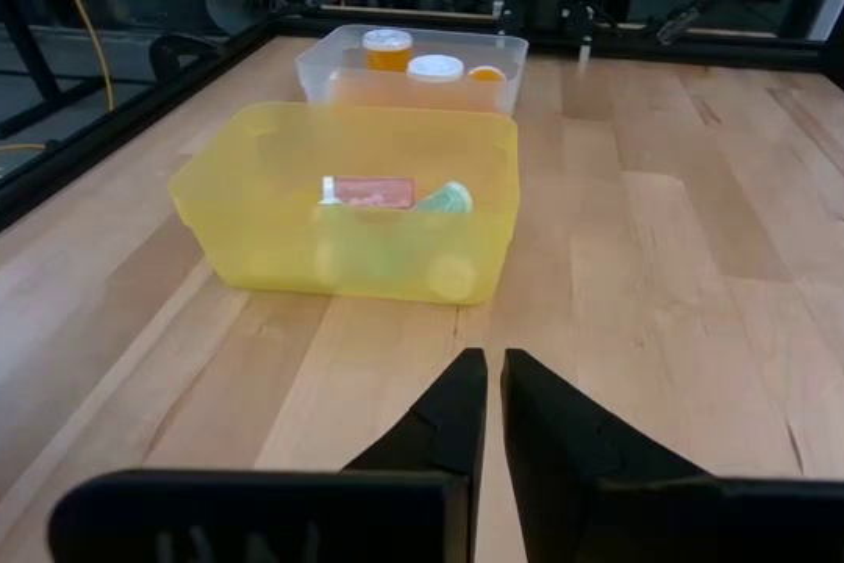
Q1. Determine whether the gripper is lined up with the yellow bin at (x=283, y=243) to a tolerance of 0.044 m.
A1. nope

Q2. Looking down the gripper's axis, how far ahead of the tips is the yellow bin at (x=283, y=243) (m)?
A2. Around 0.173 m to go.

